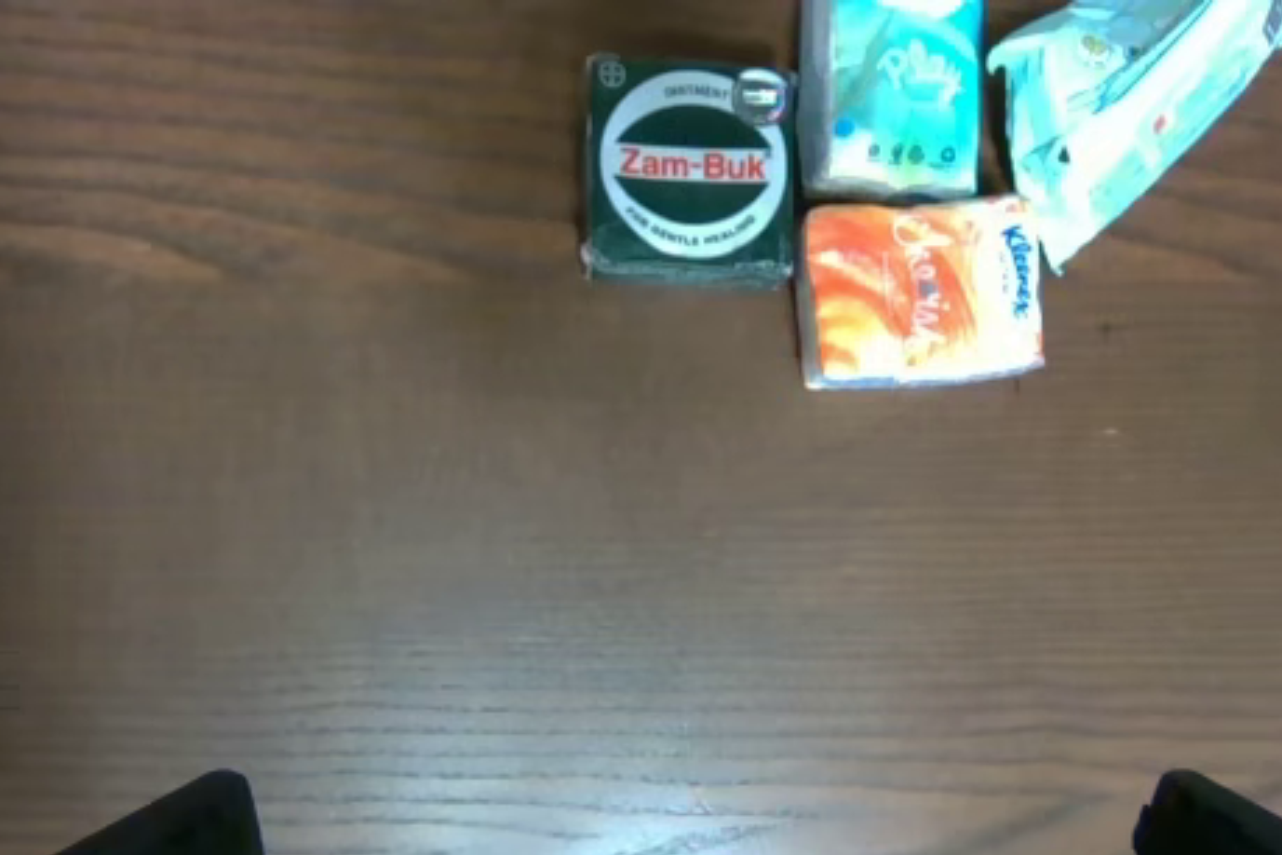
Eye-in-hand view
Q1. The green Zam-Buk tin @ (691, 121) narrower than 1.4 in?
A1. no

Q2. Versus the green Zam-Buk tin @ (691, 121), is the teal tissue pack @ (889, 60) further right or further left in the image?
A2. right

